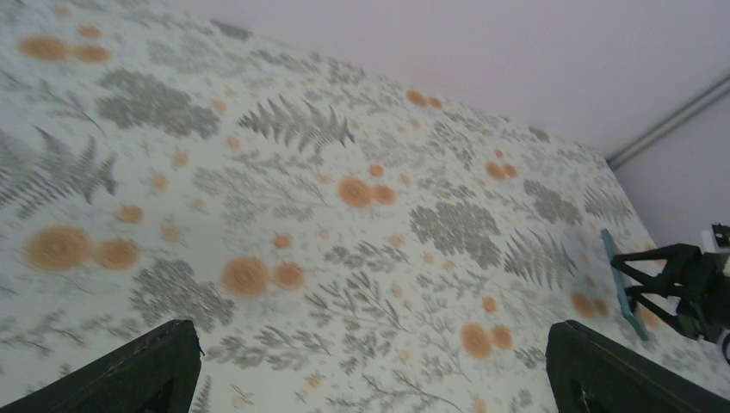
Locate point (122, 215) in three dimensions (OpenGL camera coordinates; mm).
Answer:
(-217, -9, -328)

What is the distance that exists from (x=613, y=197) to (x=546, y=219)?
25.9 centimetres

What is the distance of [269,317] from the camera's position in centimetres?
33.4

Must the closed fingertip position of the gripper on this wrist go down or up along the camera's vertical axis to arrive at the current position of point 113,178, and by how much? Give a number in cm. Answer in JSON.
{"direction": "up", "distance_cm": 5.9}

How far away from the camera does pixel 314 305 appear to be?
358 millimetres

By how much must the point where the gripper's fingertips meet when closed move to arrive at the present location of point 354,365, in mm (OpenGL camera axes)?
(-13, -113, -247)

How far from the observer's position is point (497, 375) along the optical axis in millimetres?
402

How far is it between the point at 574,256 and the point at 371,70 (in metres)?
0.445

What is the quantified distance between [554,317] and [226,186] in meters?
0.440

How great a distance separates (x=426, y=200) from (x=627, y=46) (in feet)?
1.497

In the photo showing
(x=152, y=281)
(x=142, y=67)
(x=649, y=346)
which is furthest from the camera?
(x=649, y=346)

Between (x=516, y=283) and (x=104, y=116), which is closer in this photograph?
(x=104, y=116)

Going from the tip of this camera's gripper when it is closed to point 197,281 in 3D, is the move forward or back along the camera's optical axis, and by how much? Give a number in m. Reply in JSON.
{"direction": "forward", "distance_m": 0.229}

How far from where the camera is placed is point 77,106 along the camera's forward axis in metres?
0.367

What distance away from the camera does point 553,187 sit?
0.672 metres

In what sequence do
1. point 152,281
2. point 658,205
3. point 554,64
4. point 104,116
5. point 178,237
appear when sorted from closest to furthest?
point 152,281 → point 178,237 → point 104,116 → point 554,64 → point 658,205

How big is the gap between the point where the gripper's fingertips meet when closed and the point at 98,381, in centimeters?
5.8

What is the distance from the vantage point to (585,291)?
0.546 metres

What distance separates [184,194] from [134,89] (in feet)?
0.479

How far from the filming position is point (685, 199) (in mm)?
725

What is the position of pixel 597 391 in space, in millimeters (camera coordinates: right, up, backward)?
(47, -37, -74)

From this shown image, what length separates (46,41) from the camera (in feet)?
1.292

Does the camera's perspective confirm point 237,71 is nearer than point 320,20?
Yes

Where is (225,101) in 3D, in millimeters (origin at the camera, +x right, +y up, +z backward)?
(-172, 126, -453)

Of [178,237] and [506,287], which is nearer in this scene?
[178,237]

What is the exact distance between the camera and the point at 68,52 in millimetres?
397

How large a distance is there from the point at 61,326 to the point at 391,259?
0.978 ft
